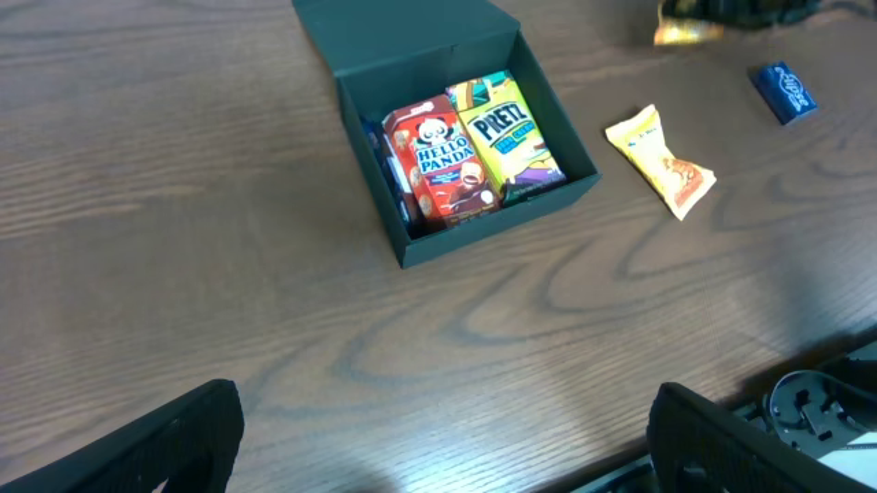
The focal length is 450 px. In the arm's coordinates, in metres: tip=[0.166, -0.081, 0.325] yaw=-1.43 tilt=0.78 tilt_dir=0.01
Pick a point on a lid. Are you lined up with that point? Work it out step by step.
Lid: at (366, 33)
Spot straight below the gripper: (393, 394)
Offset right in the image ≈ -0.044 m
Offset up in the image ≈ 0.350 m
Image right, in the arm's axes = (cos(yaw), sin(yaw)) = (cos(-1.43), sin(-1.43)) = (0.140, -0.990)
Image up, in the arm's axes = (-sin(yaw), cos(yaw)) = (0.990, 0.140)
Move = offset right × image right + offset up × image up = -0.044 × (0.140, -0.990) + 0.350 × (0.990, 0.140) = (0.340, 0.093) m
Goal = tip + move = (0.166, -0.081) + (0.340, 0.093) = (0.506, 0.012) m
Distance to move = √(0.340² + 0.093²) = 0.352 m
Lined up (within 0.02 m)? 0.352 ≥ 0.02, so no
